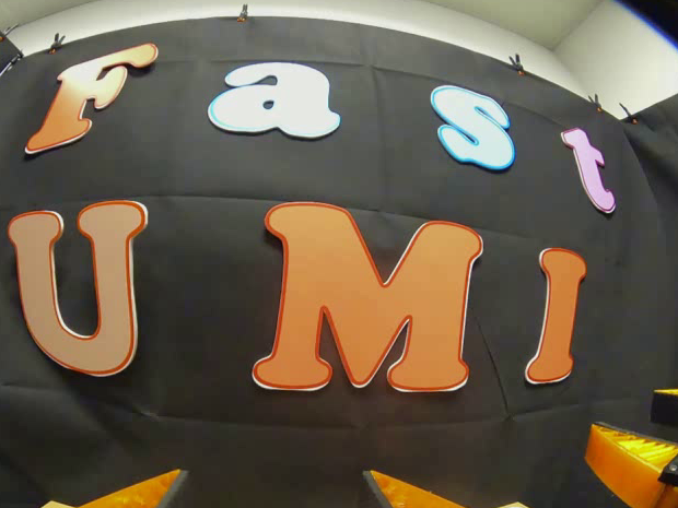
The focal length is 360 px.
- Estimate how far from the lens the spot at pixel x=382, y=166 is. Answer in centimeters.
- 61.9 centimeters, roughly.
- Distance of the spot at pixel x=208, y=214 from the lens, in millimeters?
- Depth: 536 millimeters.
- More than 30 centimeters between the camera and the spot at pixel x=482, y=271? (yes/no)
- Yes.
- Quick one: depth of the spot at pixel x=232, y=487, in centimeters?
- Around 47.3 centimeters.
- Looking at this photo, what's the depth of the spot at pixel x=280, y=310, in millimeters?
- Close to 519 millimeters.
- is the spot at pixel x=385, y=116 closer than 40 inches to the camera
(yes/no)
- Yes.
